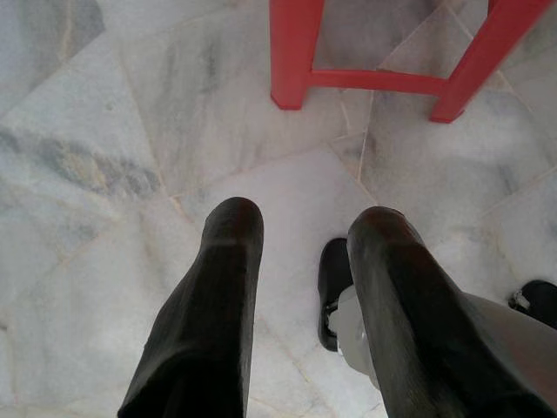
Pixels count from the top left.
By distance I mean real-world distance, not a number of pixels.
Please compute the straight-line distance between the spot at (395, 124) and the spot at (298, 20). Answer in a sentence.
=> I'd say 322 millimetres.
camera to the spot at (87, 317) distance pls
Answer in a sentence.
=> It's 684 millimetres away.
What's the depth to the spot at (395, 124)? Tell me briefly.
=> Looks like 643 millimetres.
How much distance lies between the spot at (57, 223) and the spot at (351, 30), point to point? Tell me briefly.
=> Best guess: 679 millimetres.
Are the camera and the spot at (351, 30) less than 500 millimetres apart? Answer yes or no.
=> no
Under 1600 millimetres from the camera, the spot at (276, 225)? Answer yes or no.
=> yes
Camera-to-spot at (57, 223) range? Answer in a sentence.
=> I'd say 695 millimetres.
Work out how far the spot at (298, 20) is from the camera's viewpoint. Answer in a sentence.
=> The camera is 390 millimetres from the spot at (298, 20).
